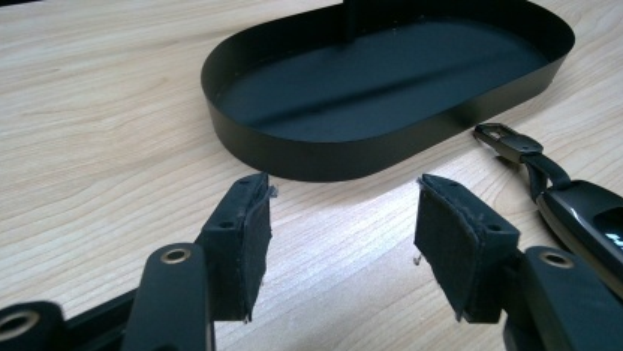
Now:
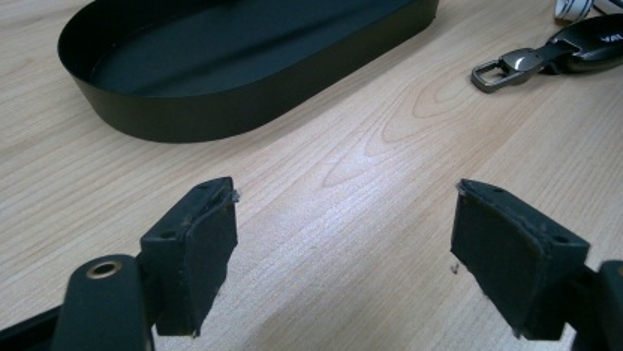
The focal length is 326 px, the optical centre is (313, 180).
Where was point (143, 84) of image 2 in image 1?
[260, 115]
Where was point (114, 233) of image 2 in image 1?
hidden
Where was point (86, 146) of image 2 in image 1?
[208, 168]
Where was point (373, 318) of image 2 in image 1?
out of view
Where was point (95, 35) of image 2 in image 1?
[225, 65]
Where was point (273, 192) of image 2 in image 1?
[380, 247]
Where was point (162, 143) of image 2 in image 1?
[275, 177]
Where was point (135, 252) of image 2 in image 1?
hidden
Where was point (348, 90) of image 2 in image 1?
[457, 150]
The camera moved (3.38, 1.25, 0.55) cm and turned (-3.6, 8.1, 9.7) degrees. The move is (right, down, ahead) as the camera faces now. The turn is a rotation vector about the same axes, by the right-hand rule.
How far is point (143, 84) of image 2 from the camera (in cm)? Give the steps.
In image 1: (260, 115)
Lens distortion: small
With the camera's turn undone = (260, 115) rotated by (3.6, -8.1, -9.7) degrees = (198, 105)
Parallax in x = 198 - 143 = 55 px
Pixels from centre = 198 - 313 = -115 px
Depth = (focal length * move right - pixels from centre * move ahead) / parallax = (326 * 3.38 - (-115) * 0.55) / 55 = (1101.88 - (-63.25)) / 55 = 1165.13 / 55 = 21.2 cm
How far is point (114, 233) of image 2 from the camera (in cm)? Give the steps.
In image 1: hidden, so can't triangulate
Depth by eye ≈ 14.3 cm
